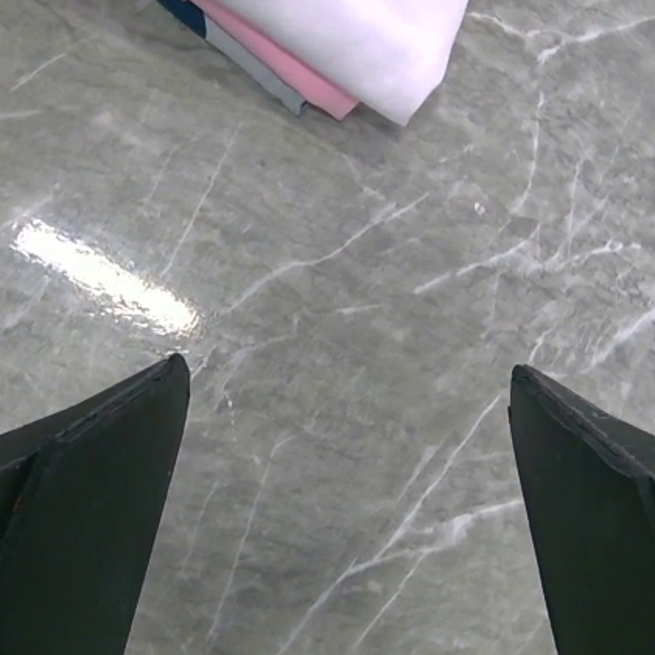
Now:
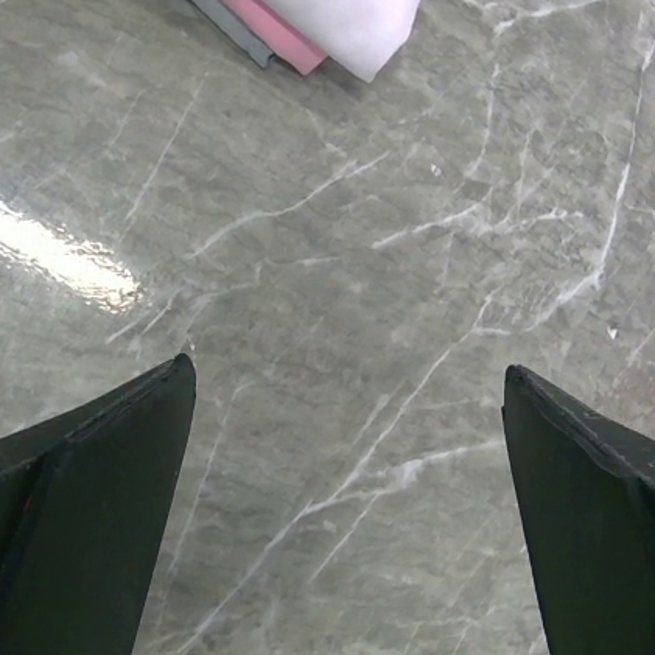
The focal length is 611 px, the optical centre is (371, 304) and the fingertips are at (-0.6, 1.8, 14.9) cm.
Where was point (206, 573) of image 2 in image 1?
[247, 638]
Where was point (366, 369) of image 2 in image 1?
[410, 420]
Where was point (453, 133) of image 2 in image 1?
[497, 168]
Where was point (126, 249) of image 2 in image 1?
[162, 306]
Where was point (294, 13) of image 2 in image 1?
[324, 61]
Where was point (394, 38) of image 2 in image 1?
[428, 79]
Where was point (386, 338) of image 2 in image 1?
[431, 386]
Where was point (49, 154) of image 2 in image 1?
[85, 215]
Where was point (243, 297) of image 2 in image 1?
[281, 350]
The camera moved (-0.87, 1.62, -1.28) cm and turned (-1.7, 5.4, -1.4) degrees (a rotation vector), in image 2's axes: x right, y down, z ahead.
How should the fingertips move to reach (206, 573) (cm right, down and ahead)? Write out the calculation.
Same point in image 1: (247, 638)
Lens distortion: small
Corrected for the turn = (247, 638) rotated by (1.7, -5.4, 1.4) degrees = (180, 619)
Shift in y = 619 - 573 = 46 px
Pixels from centre = 619 - 304 = 315 px
Depth = (focal length * move down - pixels from centre * move ahead) / shift = (611 * 1.62 - 315 * (-1.28)) / 46 = (989.82 - (-403.2)) / 46 = 1393.02 / 46 = 30.3 cm
Right of the camera = (x - centre x) * depth / focal length = (206 - 371) * 30.3 / 611 = -8.2 cm
Down from the camera = (y - centre y) * depth / focal length = (573 - 304) * 30.3 / 611 = 13.3 cm
Offset = (right, down, depth) - fingertips = (-8.2, 13.3, 30.3) - (-0.6, 1.8, 14.9) = (-7.6, 11.5, 15.4) cm
Would the fingertips close on that exact spot? no
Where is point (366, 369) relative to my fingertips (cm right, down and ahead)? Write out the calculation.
Same point in image 1: (410, 420)
Lens distortion: small
Corrected for the turn = (410, 420) rotated by (1.7, -5.4, 1.4) degrees = (350, 401)
Shift in y = 401 - 369 = 32 px
Pixels from centre = 401 - 304 = 97 px
Depth = (focal length * move down - pixels from centre * move ahead) / shift = (611 * 1.62 - 97 * (-1.28)) / 32 = (989.82 - (-124.16)) / 32 = 1113.98 / 32 = 34.8 cm
Right of the camera = (x - centre x) * depth / focal length = (366 - 371) * 34.8 / 611 = -0.3 cm
Down from the camera = (y - centre y) * depth / focal length = (369 - 304) * 34.8 / 611 = 3.7 cm
Offset = (right, down, depth) - fingertips = (-0.3, 3.7, 34.8) - (-0.6, 1.8, 14.9) = (0.3, 1.9, 19.9) cm
Would the fingertips close on that exact spot? no
